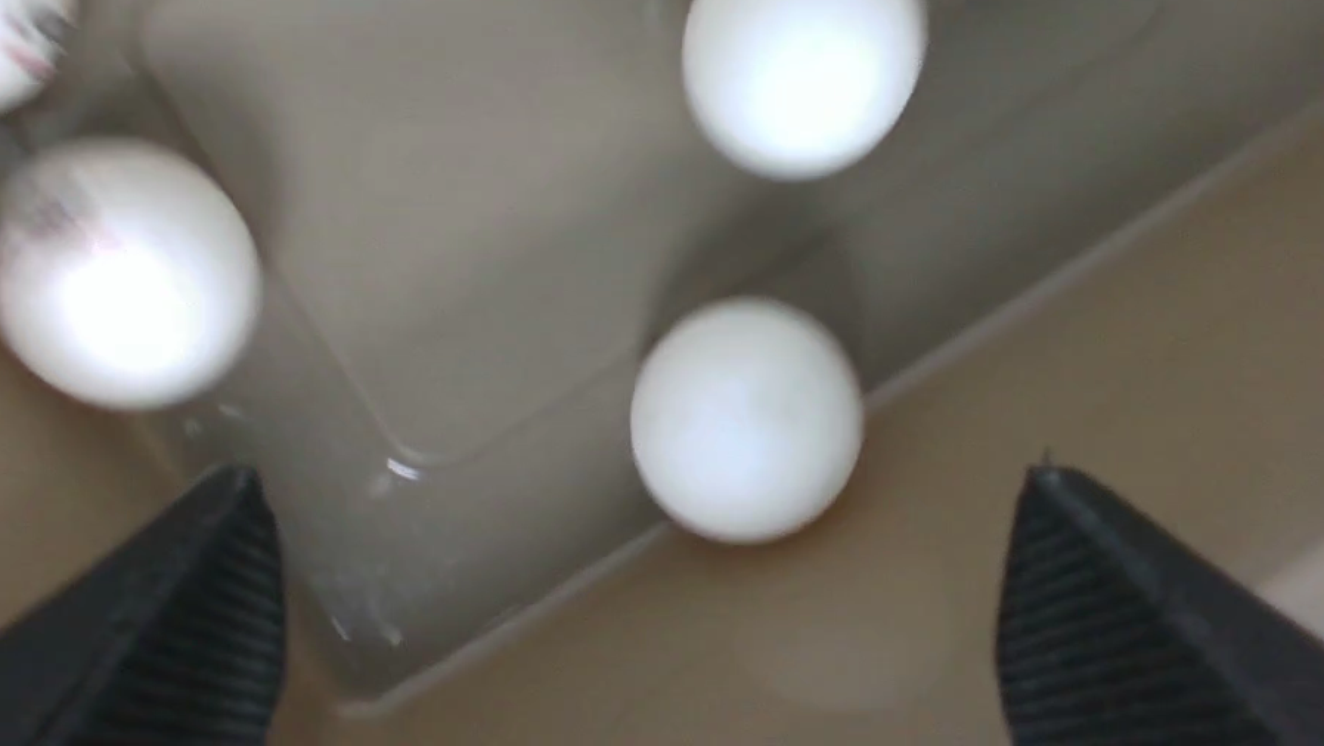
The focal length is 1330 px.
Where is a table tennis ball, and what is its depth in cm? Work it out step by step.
Pixel: (746, 408)
Edge pixels: (746, 299), (746, 541)
Size in pixels = 541 - 299 = 242 px
Real size ~ 4.2 cm
Depth = focal length * real size / size in pixels = 1330 * 4.2 / 242 = 23.1 cm
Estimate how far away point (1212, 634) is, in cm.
8.6
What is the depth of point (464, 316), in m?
0.253
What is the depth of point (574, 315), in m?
0.256
